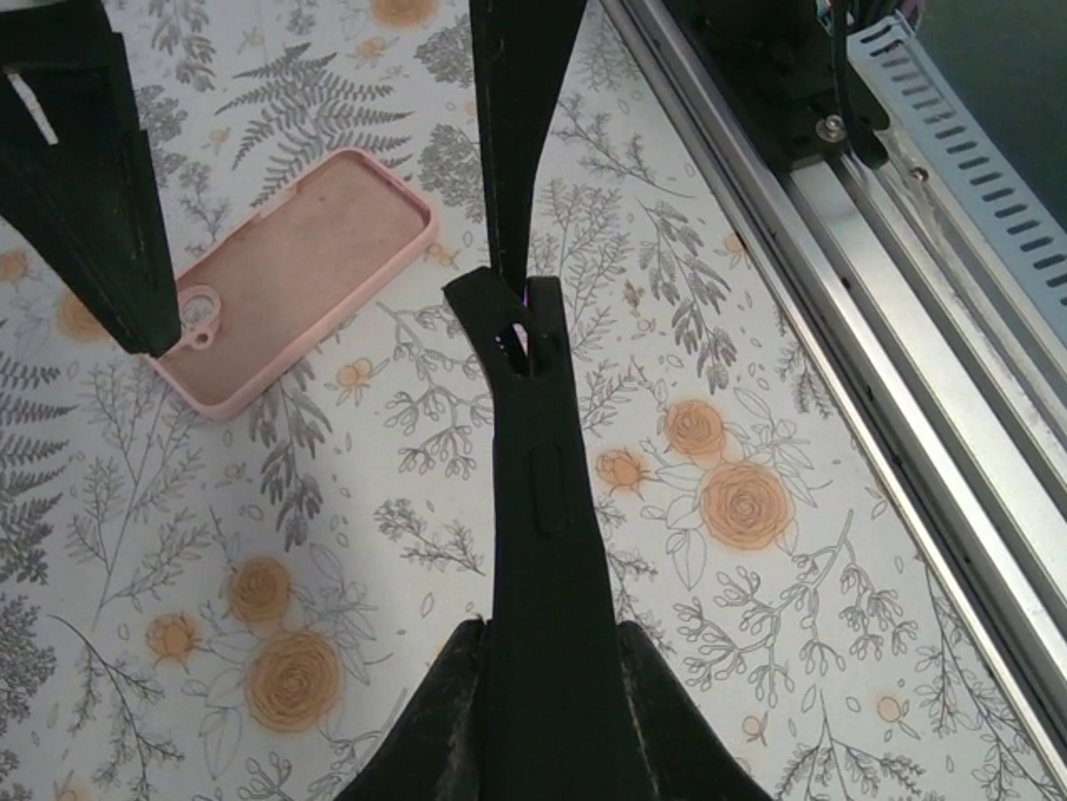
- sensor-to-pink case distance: 36.3 centimeters
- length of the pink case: 15.4 centimeters
